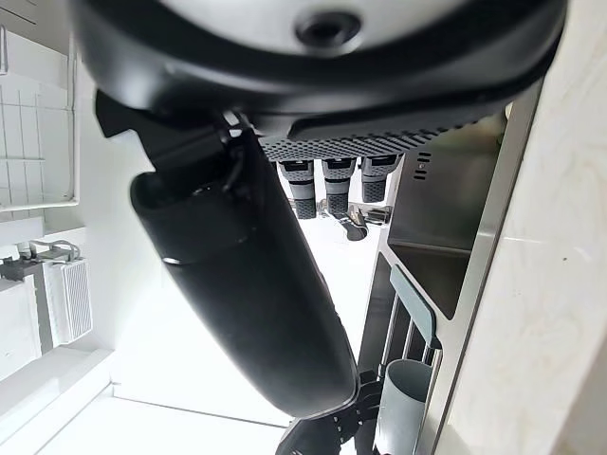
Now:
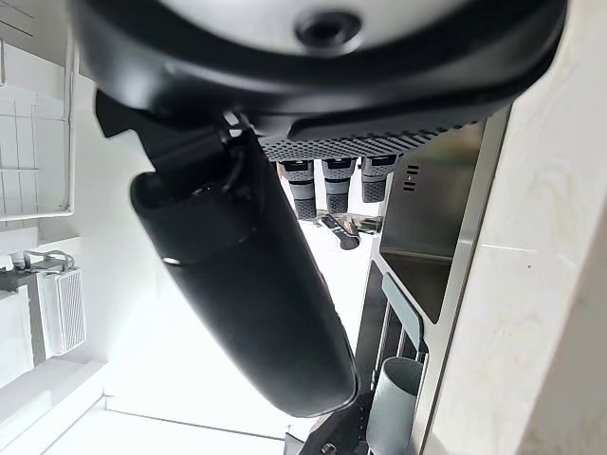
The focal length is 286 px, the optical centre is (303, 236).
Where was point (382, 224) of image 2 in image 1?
[391, 214]
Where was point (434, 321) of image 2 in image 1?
[449, 317]
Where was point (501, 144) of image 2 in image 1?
[530, 125]
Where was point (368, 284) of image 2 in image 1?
[375, 276]
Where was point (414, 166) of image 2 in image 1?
[426, 153]
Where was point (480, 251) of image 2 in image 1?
[503, 245]
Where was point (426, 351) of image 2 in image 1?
[439, 347]
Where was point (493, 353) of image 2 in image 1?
[519, 353]
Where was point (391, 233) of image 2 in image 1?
[400, 224]
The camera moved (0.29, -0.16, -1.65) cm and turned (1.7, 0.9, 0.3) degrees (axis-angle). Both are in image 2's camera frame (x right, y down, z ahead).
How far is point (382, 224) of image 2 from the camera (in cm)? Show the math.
Match in image 1: (391, 214)
Lens distortion: small
Without the rotation = (391, 214) rotated by (-1.7, -0.9, -0.3) degrees = (386, 222)
Shift in x = 386 − 382 = 4 px, too small to triangulate
Depth ≈ 53.0 cm
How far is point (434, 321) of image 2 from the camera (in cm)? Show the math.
Match in image 1: (449, 317)
Lens distortion: small
Without the rotation = (449, 317) rotated by (-1.7, -0.9, -0.3) degrees = (445, 325)
Shift in x = 445 − 434 = 11 px
Pixels from centre = 445 − 303 = 142 px
Depth = (focal length × move right − pixels from centre × move ahead) / shift = (286 × 0.29 − 142 × (-1.65)) / 11 = (82.94 − (-234.3)) / 11 = 317.24 / 11 = 28.8 cm
